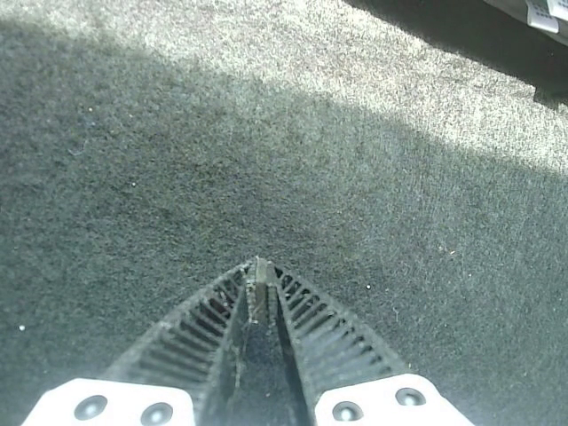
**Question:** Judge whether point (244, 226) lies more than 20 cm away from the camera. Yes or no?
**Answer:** no

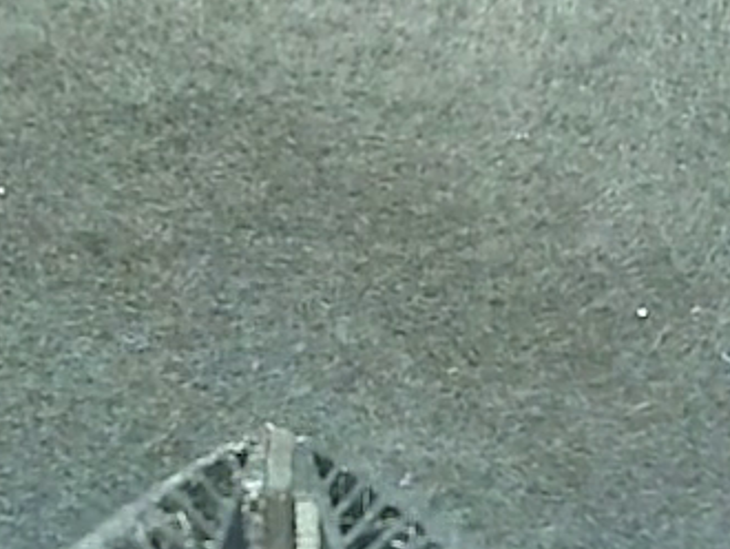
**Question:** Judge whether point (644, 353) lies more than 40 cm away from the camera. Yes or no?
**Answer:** no

